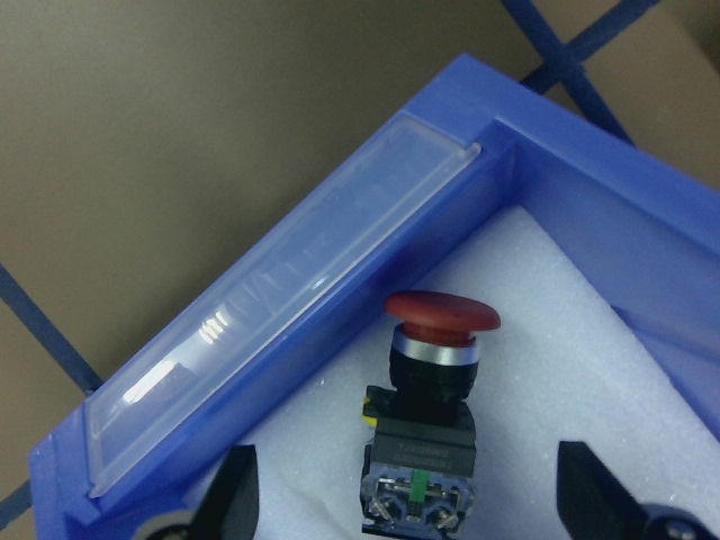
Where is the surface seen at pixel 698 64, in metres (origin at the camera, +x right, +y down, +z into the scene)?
(0.136, -0.086, 0.216)

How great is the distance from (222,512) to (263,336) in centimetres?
5.8

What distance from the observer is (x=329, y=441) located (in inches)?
8.42

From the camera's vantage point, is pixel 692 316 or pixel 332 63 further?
pixel 332 63

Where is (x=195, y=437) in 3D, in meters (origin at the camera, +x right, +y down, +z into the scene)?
(-0.055, 0.053, 0.166)

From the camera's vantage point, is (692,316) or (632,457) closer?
(692,316)

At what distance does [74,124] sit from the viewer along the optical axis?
0.714ft

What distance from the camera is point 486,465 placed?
21.3cm

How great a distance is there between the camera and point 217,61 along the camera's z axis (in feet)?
0.70

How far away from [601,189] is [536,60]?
105mm

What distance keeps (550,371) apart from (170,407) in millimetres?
141

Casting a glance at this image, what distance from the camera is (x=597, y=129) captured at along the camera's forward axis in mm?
135

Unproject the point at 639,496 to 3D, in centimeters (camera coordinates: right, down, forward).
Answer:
(10.9, 9.1, 21.0)

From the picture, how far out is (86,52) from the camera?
213 millimetres

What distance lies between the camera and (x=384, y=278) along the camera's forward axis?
17.2 cm

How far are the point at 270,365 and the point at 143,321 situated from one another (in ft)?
0.32

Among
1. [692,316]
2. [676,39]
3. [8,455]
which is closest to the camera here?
[692,316]

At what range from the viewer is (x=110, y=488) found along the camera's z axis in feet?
0.53

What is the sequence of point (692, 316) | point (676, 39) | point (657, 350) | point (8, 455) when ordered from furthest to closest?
1. point (8, 455)
2. point (676, 39)
3. point (657, 350)
4. point (692, 316)

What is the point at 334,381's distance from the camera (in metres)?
0.21

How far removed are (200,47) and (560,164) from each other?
0.505 feet

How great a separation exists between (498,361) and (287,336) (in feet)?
0.31
